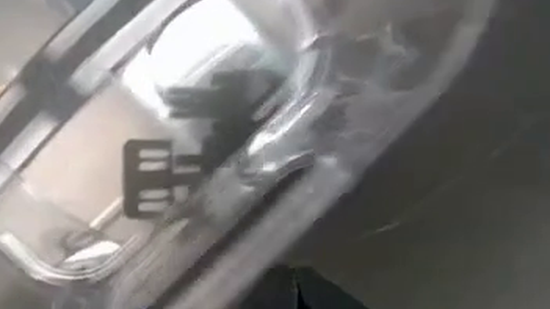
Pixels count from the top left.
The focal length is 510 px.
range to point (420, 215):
0.21m.
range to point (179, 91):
0.19m.
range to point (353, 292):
0.21m.
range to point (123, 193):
0.20m.
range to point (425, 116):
0.20m.
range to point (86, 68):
0.19m.
